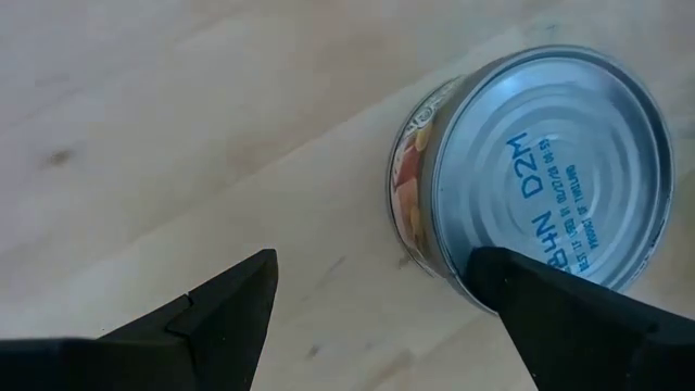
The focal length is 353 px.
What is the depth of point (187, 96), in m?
0.097
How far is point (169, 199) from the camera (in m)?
0.102
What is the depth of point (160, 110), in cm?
9.7
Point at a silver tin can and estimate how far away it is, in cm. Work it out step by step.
Location: (543, 164)
Edges: (387, 195), (671, 156)
Size in pixels = sqrt((671 - 387)**2 + (195 - 156)**2) = 287 px
Actual size ~ 9.1 cm
Distance = focal length * actual size / size in pixels = 353 * 9.1 / 287 = 11.2 cm
